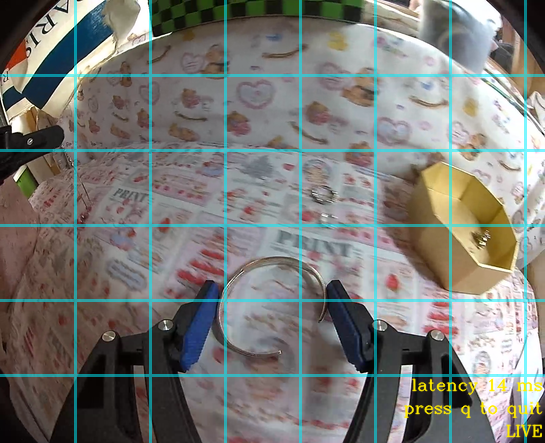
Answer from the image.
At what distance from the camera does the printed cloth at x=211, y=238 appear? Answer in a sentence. I'd estimate 0.147 m.
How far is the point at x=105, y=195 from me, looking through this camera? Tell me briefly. About 0.174 m.
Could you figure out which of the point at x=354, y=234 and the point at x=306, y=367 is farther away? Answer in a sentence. I think the point at x=354, y=234.
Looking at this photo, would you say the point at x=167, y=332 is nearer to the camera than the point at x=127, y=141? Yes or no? Yes
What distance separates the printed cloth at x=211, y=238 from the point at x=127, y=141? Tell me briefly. Approximately 0.250 m.
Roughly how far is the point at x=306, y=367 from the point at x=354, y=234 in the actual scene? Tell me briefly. approx 0.100 m
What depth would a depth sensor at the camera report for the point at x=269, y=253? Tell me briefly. 0.141 m, roughly.
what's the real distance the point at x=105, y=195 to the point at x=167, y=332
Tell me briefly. 0.193 m or so.
